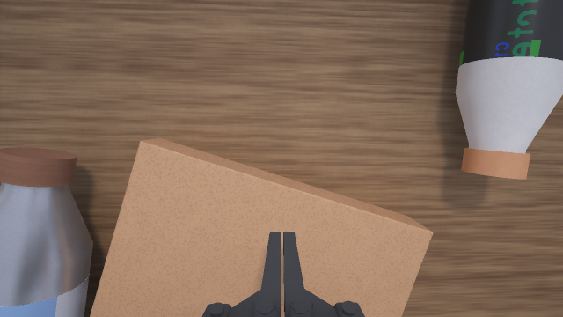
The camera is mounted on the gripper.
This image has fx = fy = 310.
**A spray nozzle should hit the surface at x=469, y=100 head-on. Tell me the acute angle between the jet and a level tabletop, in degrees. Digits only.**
6

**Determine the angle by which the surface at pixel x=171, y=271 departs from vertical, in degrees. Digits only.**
90

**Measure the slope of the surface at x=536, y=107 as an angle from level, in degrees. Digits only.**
20

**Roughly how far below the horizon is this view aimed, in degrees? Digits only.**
83

